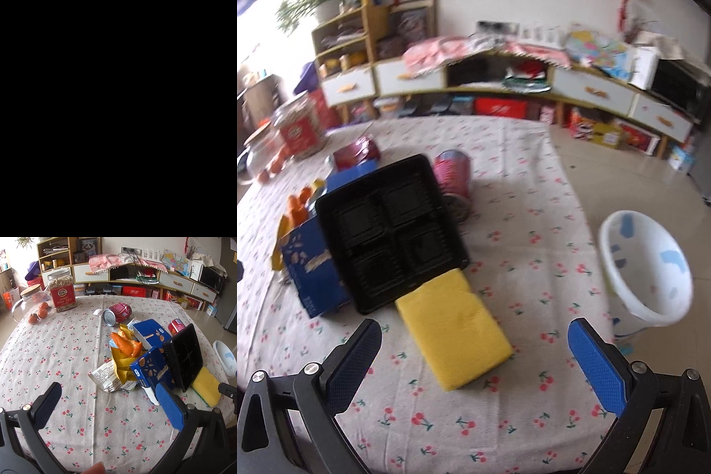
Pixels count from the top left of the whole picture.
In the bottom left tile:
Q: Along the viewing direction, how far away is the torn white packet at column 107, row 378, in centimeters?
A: Roughly 20.0 centimeters
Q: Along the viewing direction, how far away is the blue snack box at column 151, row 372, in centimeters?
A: Roughly 17.7 centimeters
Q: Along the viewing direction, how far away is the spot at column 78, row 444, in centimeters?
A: Roughly 13.3 centimeters
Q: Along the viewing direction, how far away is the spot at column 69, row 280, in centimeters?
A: Roughly 28.9 centimeters
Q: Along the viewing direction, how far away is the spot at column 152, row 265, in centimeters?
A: Roughly 84.6 centimeters
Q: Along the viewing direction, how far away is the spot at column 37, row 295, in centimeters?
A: Roughly 26.4 centimeters
